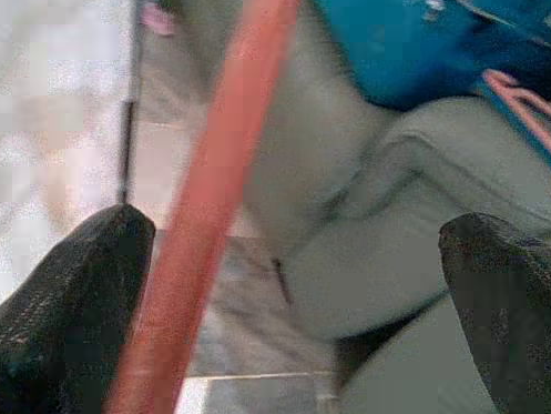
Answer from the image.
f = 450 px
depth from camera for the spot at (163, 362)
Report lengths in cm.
About 7 cm.
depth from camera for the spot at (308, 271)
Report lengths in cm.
About 80 cm.
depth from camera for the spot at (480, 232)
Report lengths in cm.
About 9 cm.
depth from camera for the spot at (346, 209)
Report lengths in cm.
About 70 cm.
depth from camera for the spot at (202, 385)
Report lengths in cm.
About 76 cm.
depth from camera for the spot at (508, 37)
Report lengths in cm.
About 57 cm.
